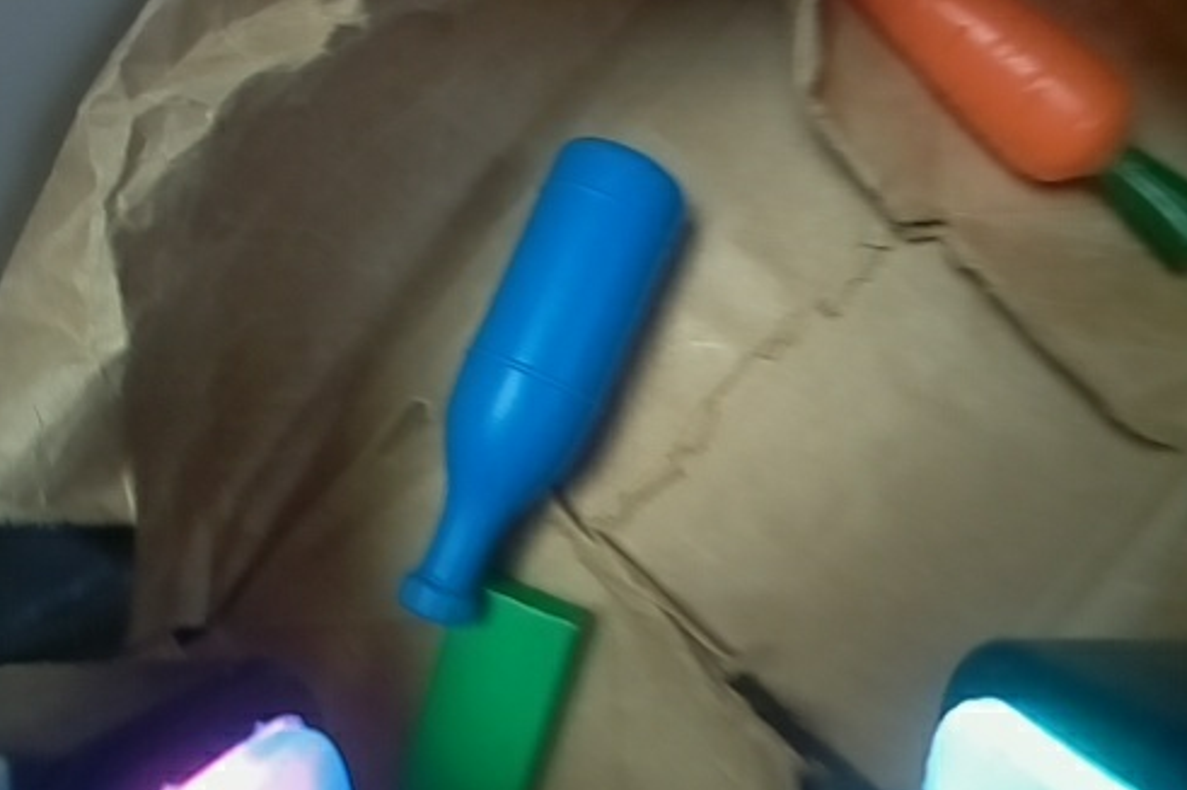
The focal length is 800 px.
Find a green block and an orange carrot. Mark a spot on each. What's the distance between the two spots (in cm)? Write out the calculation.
Green block: at (491, 716), depth ≈ 18.5 cm
Orange carrot: at (965, 37), depth ≈ 17.5 cm
Gap across the image ≈ 18.9 cm
Depth gap = 18.5 - 17.5 = 1.0 cm
Distance = √(gap across the image² + depth gap²) = √(18.9² + 1.0²) = 18.9 cm
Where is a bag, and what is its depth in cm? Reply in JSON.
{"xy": [941, 448], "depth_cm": 18.9}
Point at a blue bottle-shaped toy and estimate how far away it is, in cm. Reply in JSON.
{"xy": [549, 349], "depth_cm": 17.3}
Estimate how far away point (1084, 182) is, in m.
0.187
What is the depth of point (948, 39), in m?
0.177
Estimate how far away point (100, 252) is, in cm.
11.4
